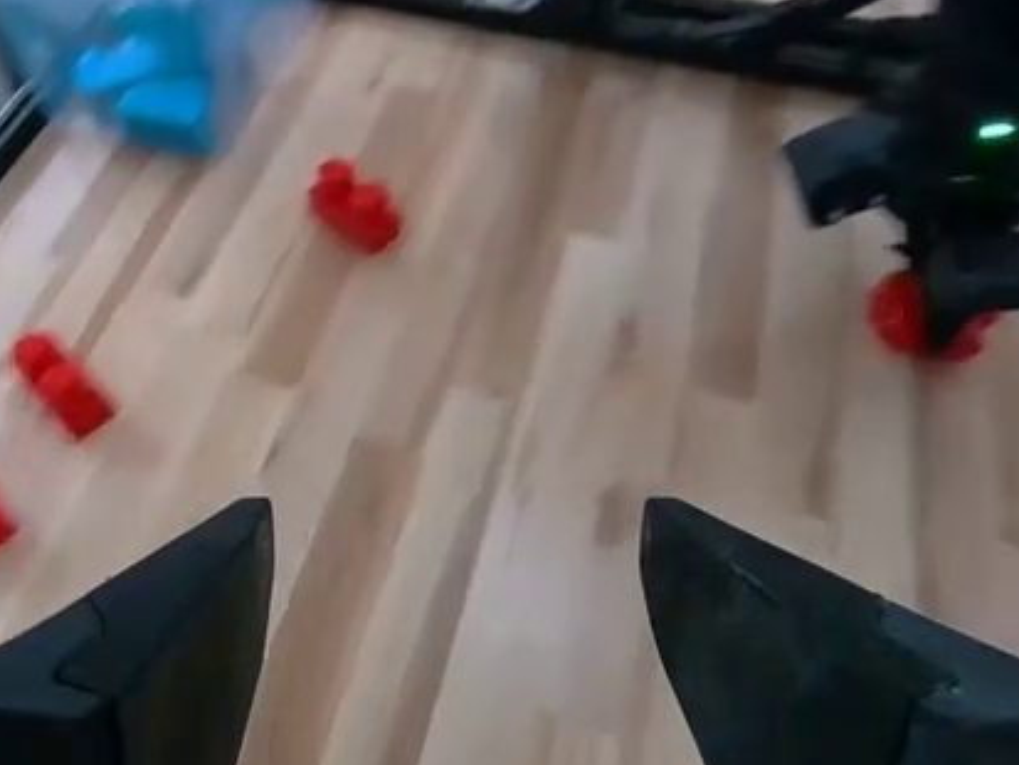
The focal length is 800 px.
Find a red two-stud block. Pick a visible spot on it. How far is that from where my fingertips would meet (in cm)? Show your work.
Where the fingertips would meet: at (466, 538), depth ~ 11.0 cm
Red two-stud block: at (351, 206), depth ~ 52.5 cm
Ahead = object depth - fingertip depth = 52.5 - 11.0 = 41.5 cm
Right of the fingertips ~ -3.7 cm
Down from the fingertips ~ -14.6 cm
Total distance = sqrt(ahead**2 + right**2 + down**2) = sqrt(41.5**2 + (-3.7)**2 + (-14.6)**2) = 44.1 cm
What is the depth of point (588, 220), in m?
0.55
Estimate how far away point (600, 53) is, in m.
0.65
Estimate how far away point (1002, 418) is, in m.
0.47
